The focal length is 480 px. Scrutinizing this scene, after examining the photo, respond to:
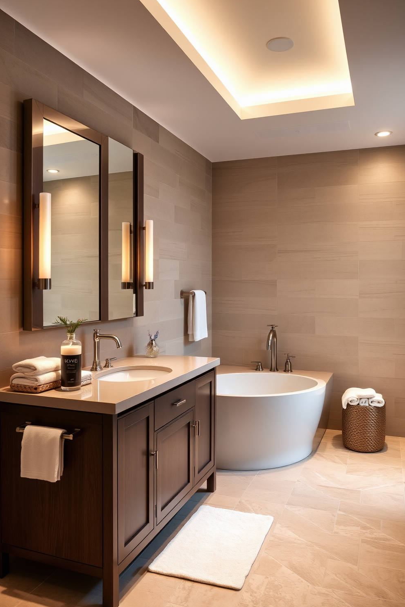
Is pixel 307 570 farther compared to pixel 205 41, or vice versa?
pixel 205 41

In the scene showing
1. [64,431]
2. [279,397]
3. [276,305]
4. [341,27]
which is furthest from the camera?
[276,305]

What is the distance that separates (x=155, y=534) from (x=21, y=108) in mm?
2025

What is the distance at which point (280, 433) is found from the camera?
10.8ft

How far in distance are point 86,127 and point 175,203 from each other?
1.25 metres

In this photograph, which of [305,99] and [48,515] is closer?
[48,515]

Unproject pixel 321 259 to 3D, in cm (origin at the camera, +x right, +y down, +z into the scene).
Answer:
(105, -38, 426)

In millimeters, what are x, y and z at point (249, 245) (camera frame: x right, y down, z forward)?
(435, -533, 4485)

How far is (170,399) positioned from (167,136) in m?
2.11

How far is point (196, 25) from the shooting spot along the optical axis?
2.63 metres

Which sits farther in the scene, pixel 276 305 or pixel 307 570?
pixel 276 305

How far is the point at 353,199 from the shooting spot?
415 centimetres

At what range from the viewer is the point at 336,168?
4.19m

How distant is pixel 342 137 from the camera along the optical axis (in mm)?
3782

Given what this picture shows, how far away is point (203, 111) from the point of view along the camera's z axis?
10.5 feet

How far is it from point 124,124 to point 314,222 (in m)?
1.99

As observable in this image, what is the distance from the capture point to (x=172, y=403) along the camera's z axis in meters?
2.36

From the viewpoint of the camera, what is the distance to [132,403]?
1922 millimetres

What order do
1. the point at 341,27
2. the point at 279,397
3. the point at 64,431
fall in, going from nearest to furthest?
1. the point at 64,431
2. the point at 341,27
3. the point at 279,397

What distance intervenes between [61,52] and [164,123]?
1.13 meters

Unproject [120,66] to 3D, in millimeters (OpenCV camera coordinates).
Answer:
(-439, -1264, 2585)

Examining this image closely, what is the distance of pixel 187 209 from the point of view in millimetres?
3977

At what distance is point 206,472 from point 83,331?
110cm
